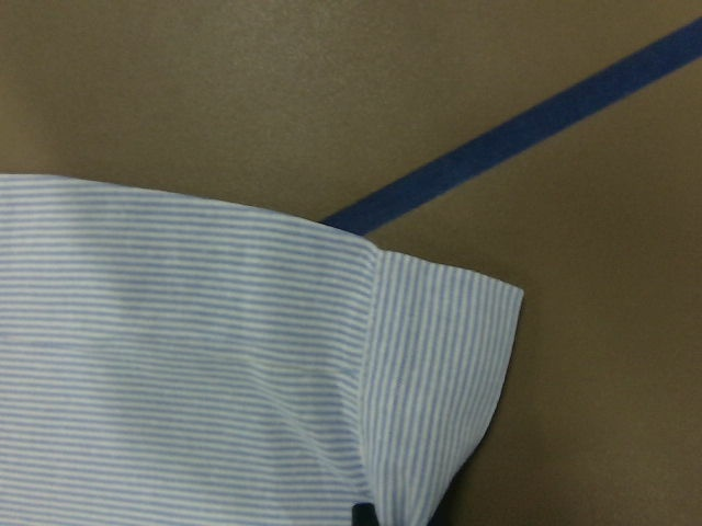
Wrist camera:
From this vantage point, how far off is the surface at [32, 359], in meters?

Approx. 0.164 meters.

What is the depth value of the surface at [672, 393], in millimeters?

Approx. 148 millimeters.

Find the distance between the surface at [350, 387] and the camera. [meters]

Approx. 0.151 meters.

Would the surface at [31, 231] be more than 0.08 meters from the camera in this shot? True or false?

True.

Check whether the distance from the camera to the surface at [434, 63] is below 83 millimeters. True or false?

False.

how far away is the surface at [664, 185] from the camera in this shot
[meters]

Approx. 0.147 meters.

